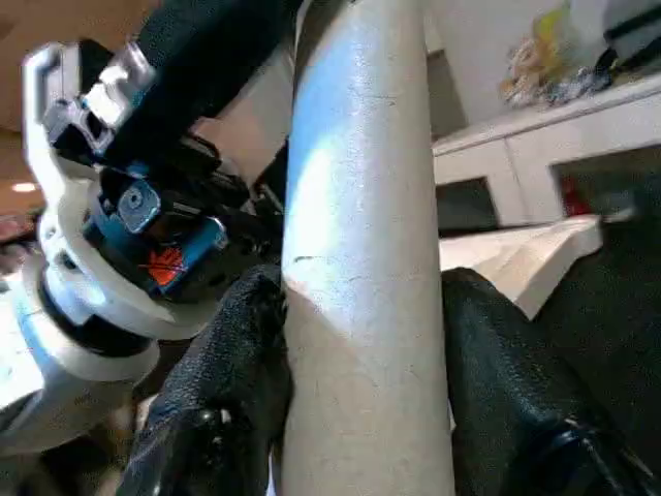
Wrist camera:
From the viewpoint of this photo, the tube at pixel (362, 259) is 0.088 m away.
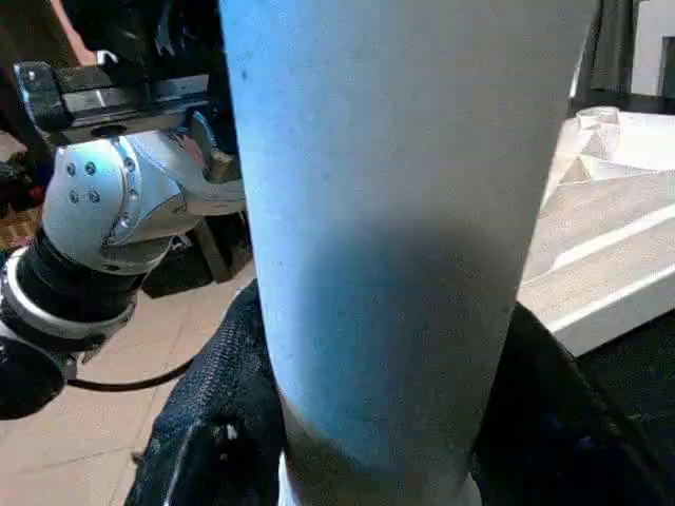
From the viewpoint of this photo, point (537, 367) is 0.070 m away.
